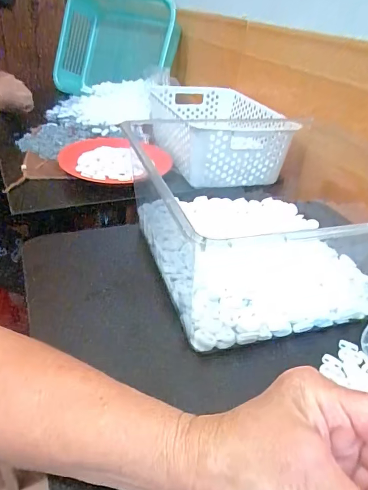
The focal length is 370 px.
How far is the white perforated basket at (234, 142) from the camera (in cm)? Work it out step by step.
Endpoints: (152, 127), (300, 127)
Actual span ≈ 30.1 cm
Apparent span = 300 - 152 = 148 px
Distance = focal length · actual span / apparent span = 370 · 30.1 / 148 = 75.2 cm
